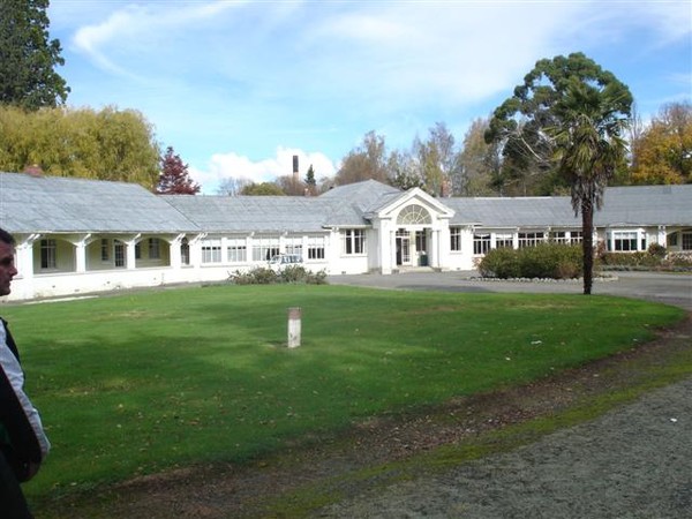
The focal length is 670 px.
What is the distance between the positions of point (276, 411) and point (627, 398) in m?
4.55

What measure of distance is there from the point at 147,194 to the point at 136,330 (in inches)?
1071

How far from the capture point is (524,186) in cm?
6900

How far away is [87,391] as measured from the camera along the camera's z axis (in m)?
9.31

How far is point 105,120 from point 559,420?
47.5m

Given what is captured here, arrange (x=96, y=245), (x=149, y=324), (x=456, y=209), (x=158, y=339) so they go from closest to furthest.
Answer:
(x=158, y=339) → (x=149, y=324) → (x=96, y=245) → (x=456, y=209)

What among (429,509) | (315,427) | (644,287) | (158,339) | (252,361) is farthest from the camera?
(644,287)

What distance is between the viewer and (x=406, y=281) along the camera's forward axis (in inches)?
1401

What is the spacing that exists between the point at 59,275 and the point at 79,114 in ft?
70.3

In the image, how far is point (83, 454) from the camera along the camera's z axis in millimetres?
6688

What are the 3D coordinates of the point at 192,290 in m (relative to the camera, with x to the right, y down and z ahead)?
(-6.81, 1.35, 29.70)

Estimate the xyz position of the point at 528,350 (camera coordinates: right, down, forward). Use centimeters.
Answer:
(342, 169, 1255)

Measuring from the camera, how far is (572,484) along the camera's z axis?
17.5ft

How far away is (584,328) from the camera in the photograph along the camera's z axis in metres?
15.2

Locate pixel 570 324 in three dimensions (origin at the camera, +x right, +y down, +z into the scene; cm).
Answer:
(522, 152, 1563)

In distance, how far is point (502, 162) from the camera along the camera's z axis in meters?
73.7

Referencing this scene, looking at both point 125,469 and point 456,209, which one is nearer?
point 125,469

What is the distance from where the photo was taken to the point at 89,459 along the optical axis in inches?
258

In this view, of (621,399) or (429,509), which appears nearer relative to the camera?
(429,509)

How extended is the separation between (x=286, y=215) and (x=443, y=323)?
3067cm

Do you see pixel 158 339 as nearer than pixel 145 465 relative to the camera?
No

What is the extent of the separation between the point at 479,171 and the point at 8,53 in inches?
1885

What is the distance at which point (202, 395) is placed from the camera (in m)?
9.12
